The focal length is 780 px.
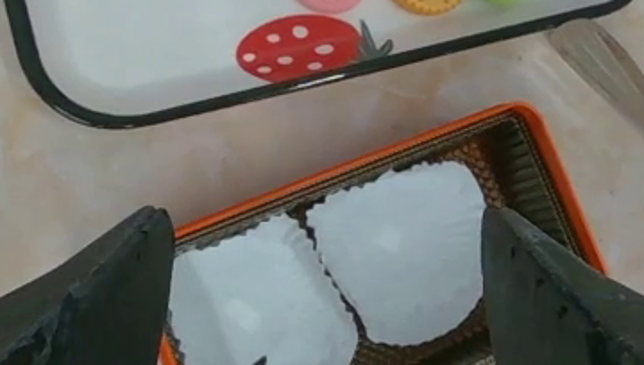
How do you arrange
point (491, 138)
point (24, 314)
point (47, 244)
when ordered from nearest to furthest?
point (24, 314) → point (47, 244) → point (491, 138)

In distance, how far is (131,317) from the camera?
122 millimetres

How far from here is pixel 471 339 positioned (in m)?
0.384

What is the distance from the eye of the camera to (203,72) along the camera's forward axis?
0.379 m

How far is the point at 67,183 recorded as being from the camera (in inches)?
14.09

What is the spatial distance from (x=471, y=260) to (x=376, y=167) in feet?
0.255

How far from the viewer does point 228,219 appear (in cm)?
33.1

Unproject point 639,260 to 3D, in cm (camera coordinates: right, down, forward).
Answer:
(17.7, 4.3, 43.4)

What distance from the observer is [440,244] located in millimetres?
396

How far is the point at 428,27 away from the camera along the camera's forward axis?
0.413 m

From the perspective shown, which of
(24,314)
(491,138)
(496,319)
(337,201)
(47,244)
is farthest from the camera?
(491,138)

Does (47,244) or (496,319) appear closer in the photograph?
(496,319)

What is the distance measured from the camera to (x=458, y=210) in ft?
1.308

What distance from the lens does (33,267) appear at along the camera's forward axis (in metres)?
0.349

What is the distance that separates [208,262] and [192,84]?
0.087 m

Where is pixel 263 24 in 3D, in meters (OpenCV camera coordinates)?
(-0.030, -0.081, 0.390)

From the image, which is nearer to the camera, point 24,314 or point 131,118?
point 24,314

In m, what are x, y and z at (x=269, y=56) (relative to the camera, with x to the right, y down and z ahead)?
(-0.027, -0.064, 0.389)

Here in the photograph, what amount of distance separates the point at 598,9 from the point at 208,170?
23.7 centimetres

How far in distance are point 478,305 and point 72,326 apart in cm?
31.9

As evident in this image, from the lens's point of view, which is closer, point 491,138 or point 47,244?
point 47,244

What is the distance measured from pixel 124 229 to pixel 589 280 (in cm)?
7.8
